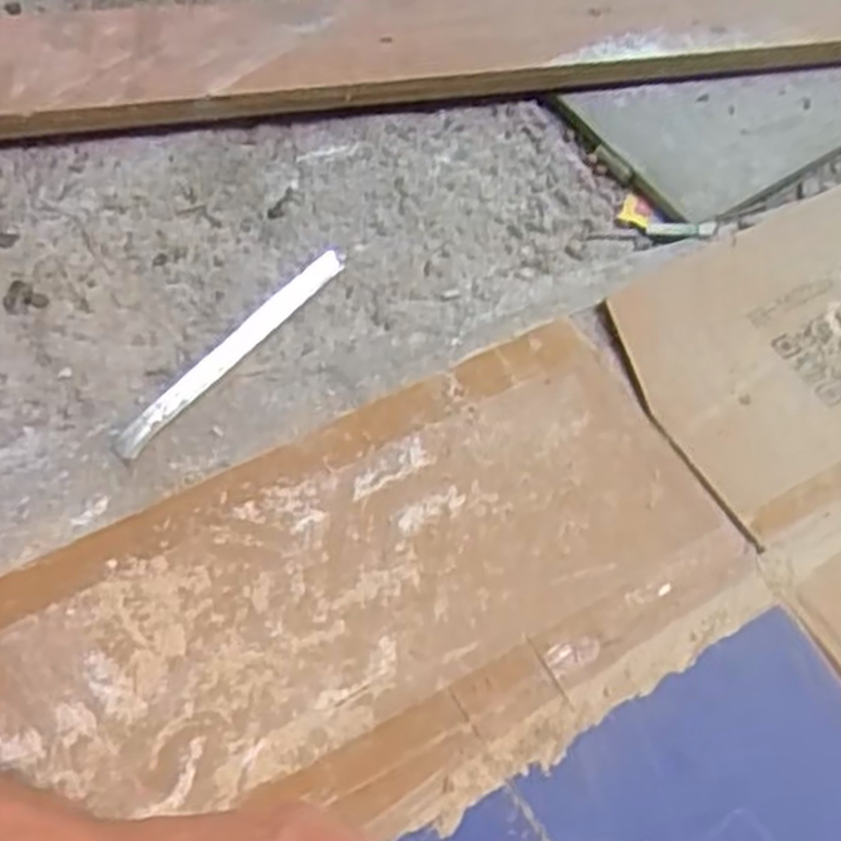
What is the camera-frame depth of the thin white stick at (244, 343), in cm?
56.5
